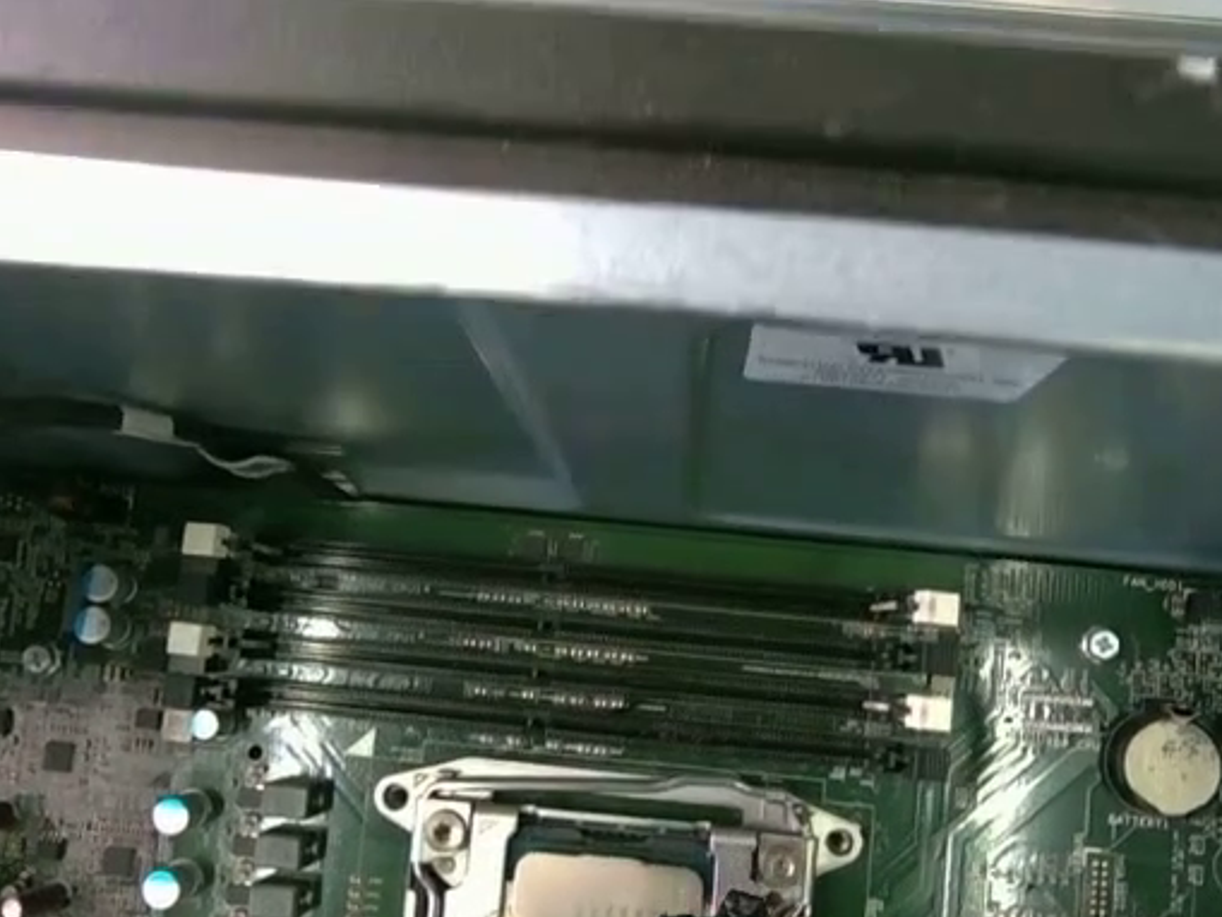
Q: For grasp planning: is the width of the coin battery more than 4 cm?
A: no
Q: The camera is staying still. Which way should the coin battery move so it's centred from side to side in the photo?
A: left
